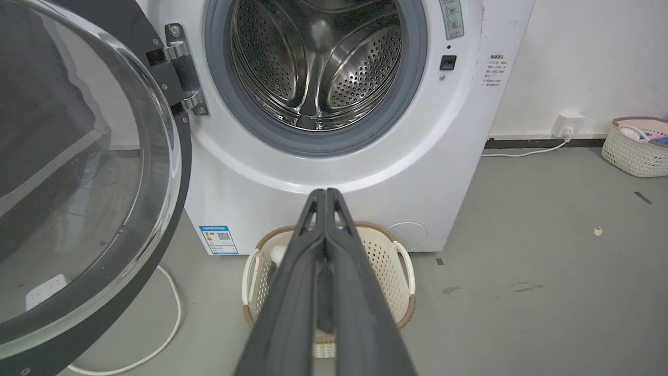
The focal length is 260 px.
Input: what depth is the washing machine @ (x=250, y=199) at
[cm] Roughly is fine.
Output: 54 cm
Input: Estimate depth: the surface at (x=333, y=21). [cm] Roughly is fine.
Output: 65 cm
Input: Is the camera more than 20 cm away from the surface at (x=441, y=110)? Reply YES or NO.
Output: YES
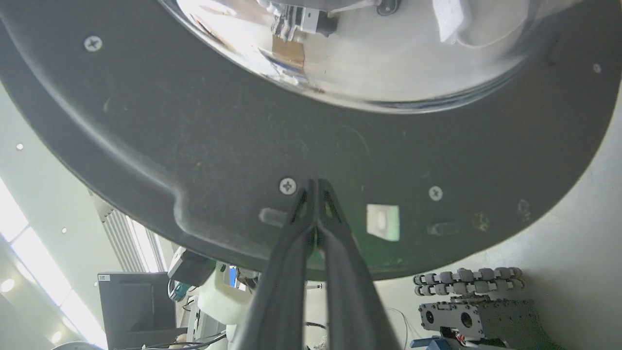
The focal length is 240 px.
Input: what depth is the surface at (x=410, y=242) at
[cm] Roughly is fine.
Output: 13 cm
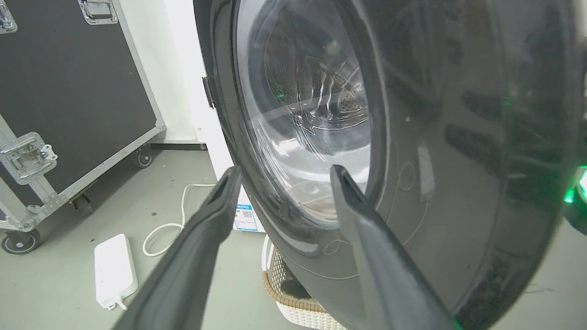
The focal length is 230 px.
Input: what depth is the surface at (x=265, y=248) at
[cm] Roughly is fine.
Output: 47 cm
